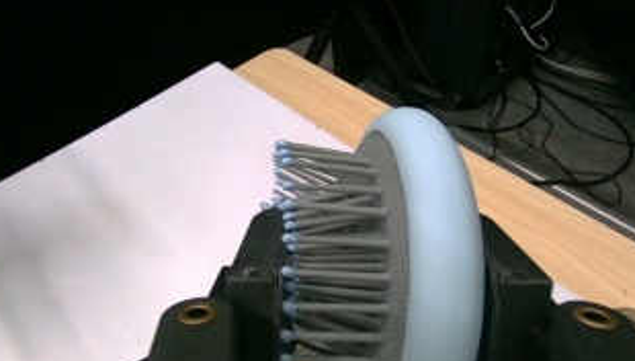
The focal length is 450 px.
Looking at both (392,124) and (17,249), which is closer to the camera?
(392,124)

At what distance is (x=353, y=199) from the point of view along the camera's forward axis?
9.1cm

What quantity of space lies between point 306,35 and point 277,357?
60.67 inches

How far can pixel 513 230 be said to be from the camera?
0.407 m

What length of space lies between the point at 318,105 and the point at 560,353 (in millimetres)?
513

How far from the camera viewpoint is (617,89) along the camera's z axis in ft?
4.982

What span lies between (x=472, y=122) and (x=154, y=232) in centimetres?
127.9

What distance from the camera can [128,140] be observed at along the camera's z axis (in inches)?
20.48

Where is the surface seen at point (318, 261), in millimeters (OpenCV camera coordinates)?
(0, 16, 86)

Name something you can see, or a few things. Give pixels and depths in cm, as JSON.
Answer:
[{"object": "pale blue hairbrush", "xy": [402, 277], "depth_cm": 7.7}]

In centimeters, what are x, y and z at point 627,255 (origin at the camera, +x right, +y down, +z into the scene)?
(27.0, 6.5, 37.8)

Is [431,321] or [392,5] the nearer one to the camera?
[431,321]

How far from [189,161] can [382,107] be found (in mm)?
235

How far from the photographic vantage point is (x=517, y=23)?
136.3cm

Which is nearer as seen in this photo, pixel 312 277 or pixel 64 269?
pixel 312 277

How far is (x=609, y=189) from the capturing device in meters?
1.247

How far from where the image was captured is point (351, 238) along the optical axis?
8.4 centimetres

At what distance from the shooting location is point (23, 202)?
0.471 meters
